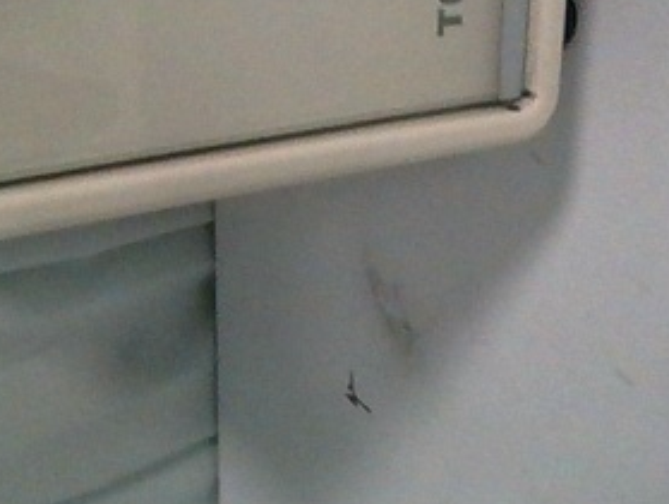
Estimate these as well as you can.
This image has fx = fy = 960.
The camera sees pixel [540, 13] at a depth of 19.0cm.
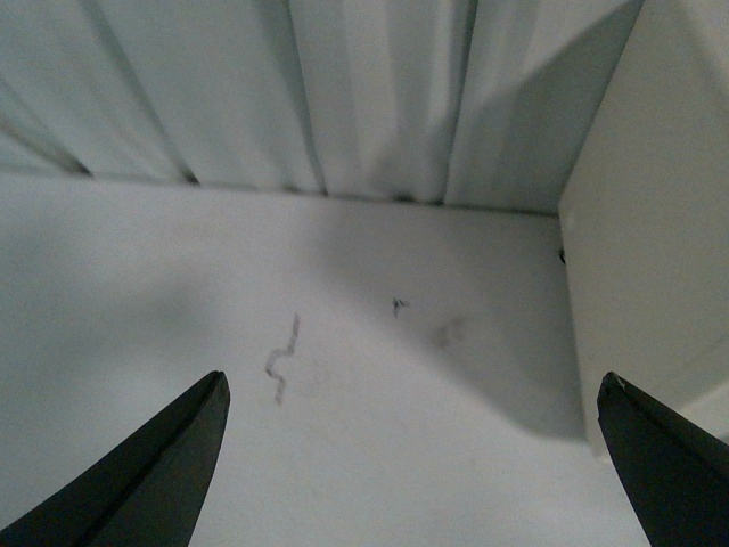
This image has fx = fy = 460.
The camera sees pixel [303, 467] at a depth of 29.5cm.
